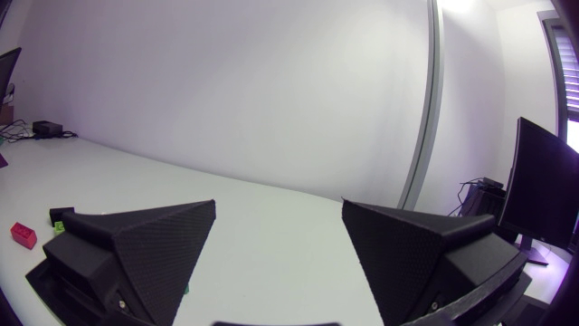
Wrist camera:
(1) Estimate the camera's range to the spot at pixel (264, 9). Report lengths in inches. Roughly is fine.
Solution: 27 inches.
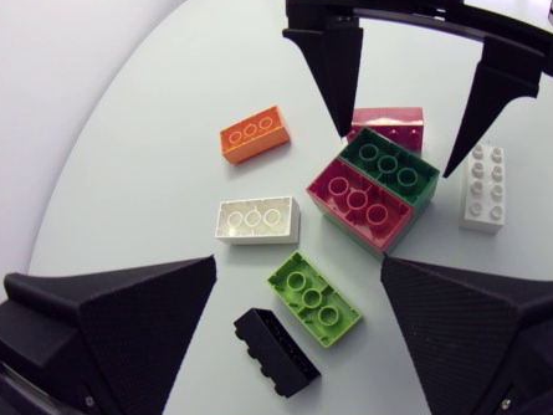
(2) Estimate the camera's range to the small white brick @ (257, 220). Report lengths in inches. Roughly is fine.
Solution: 9 inches.
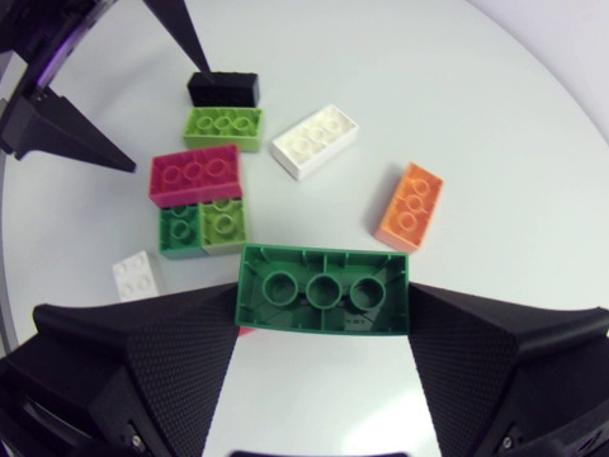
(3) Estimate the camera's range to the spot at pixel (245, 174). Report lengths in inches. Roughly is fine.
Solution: 9 inches.
